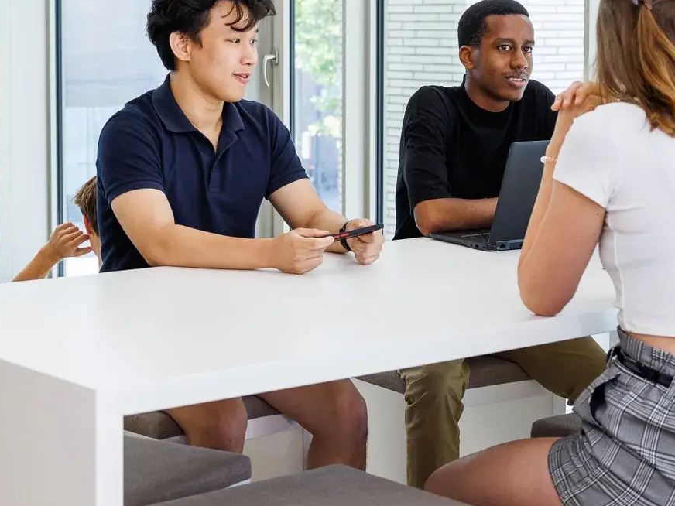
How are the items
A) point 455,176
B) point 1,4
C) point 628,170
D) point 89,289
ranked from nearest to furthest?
point 628,170, point 89,289, point 455,176, point 1,4

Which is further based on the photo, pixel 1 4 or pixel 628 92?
pixel 1 4

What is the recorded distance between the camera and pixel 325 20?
18.7ft

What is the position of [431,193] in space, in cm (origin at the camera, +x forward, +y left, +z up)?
(348, -23, 15)

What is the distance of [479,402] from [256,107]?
861 millimetres

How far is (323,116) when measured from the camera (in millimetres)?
5765

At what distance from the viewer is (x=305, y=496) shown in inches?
84.2

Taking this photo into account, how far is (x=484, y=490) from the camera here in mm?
2279

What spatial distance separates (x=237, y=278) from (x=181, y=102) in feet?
1.96

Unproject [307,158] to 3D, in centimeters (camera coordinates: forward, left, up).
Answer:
(587, 12, 40)

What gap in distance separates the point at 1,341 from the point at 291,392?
1007mm

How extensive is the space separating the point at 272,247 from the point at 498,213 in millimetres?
532

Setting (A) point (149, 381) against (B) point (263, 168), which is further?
(B) point (263, 168)

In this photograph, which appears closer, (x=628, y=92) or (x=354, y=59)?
(x=628, y=92)

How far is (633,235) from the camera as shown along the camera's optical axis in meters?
2.11

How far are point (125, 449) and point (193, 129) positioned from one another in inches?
33.2

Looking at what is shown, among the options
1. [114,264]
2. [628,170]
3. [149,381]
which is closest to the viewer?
[149,381]

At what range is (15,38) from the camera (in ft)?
21.6

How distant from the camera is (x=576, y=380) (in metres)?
3.19

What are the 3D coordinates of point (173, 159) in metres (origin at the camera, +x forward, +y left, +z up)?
(2.99, 0.35, 0.20)

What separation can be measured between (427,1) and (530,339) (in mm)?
3208

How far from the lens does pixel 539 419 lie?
297 cm

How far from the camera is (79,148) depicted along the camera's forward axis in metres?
6.78
